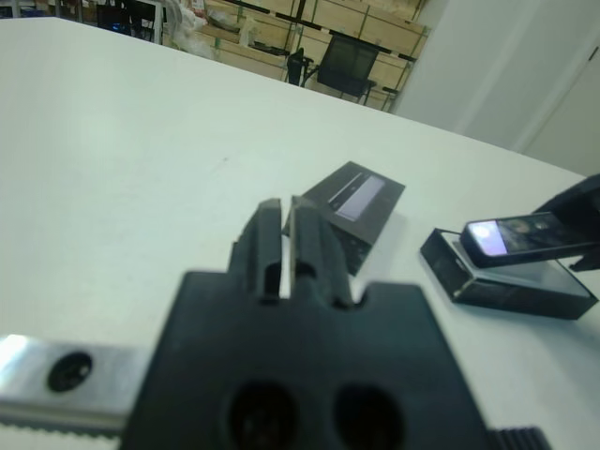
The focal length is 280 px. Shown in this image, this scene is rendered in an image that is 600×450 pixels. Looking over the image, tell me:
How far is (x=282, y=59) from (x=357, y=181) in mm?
2495

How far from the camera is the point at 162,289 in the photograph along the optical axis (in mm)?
130

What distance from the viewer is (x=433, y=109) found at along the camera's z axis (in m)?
2.20

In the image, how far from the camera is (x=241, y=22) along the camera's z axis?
223.4 centimetres

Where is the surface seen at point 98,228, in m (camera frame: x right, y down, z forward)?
(-0.102, 0.001, 0.150)

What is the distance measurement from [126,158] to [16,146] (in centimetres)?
7.0

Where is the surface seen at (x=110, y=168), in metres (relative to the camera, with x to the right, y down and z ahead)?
(-0.125, -0.041, 0.195)

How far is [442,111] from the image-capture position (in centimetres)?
218.1

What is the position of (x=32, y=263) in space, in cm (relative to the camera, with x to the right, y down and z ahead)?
(-11.5, 1.7, 12.3)

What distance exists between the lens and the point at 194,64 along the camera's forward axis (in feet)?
1.68

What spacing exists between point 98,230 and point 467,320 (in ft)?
0.71

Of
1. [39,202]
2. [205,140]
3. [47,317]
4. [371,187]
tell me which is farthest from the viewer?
[205,140]

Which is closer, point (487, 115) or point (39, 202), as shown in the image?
point (39, 202)

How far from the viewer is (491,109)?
2.07 m

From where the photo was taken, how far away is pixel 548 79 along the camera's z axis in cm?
186.9

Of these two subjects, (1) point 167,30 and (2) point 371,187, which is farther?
(1) point 167,30

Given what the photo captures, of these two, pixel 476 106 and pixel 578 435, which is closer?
pixel 578 435

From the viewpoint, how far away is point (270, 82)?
0.54 m

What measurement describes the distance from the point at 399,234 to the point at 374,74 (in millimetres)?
2517

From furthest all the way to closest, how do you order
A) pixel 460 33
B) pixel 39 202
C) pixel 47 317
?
pixel 460 33 → pixel 39 202 → pixel 47 317

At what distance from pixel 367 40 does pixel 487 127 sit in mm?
1164

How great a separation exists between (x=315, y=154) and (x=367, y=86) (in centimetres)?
221.1

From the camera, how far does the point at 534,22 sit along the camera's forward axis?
1.75 m
